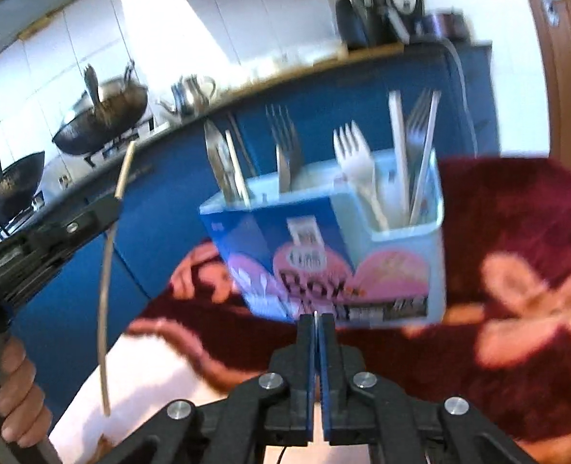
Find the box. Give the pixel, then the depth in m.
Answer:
(336, 260), 0.193 m

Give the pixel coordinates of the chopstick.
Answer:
[105,298]

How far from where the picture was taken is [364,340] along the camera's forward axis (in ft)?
0.68

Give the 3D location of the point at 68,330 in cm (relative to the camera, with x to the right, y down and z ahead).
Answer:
(-56.4, 23.8, 57.7)

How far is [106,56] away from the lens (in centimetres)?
81.8

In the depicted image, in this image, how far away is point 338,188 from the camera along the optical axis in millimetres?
172

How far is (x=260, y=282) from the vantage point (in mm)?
244

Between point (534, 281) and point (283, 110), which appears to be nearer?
point (534, 281)

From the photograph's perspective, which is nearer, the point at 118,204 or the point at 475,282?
the point at 118,204

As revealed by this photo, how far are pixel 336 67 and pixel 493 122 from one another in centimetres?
95.2

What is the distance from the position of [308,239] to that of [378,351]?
9.5 cm

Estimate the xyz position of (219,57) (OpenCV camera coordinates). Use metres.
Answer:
(-0.277, -0.692, 1.010)

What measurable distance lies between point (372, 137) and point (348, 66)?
22.3 centimetres

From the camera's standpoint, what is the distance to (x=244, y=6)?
96.6 cm

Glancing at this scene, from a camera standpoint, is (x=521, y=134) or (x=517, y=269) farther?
(x=521, y=134)

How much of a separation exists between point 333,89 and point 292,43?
1.962 feet

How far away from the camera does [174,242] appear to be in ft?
2.18

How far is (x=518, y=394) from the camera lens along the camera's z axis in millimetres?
116

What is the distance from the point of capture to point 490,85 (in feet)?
3.34
